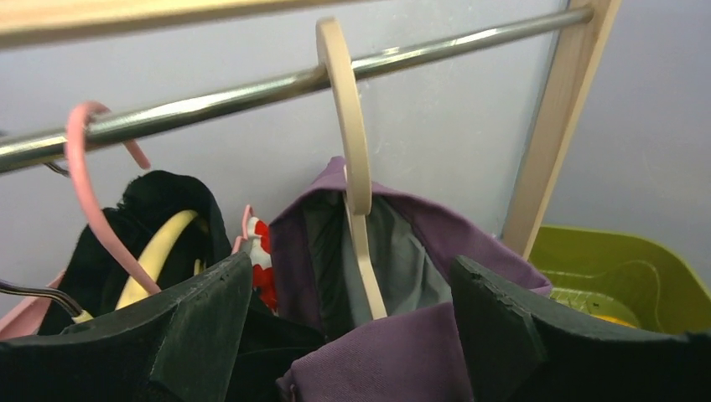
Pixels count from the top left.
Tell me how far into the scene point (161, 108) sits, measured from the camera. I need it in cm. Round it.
Depth: 11 centimeters.
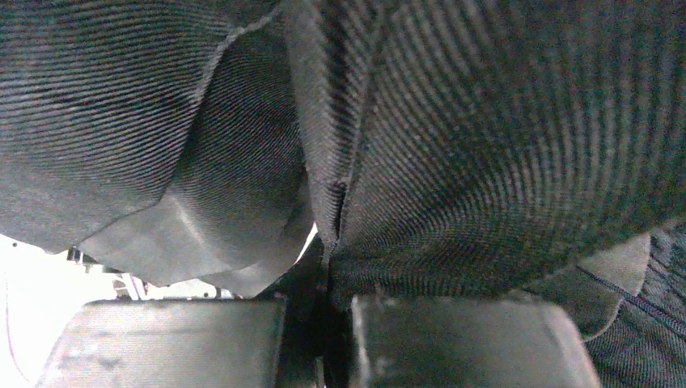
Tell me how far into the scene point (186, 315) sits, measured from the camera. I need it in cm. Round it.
Depth: 3 centimeters.
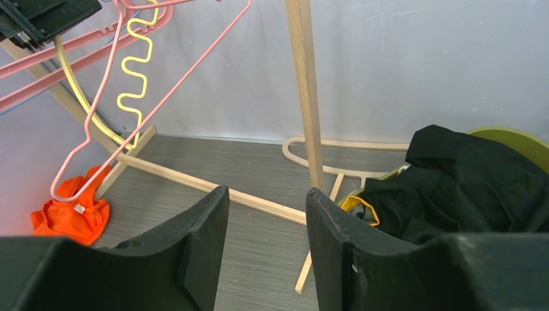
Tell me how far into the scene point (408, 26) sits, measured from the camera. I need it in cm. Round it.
Depth: 47 centimeters.
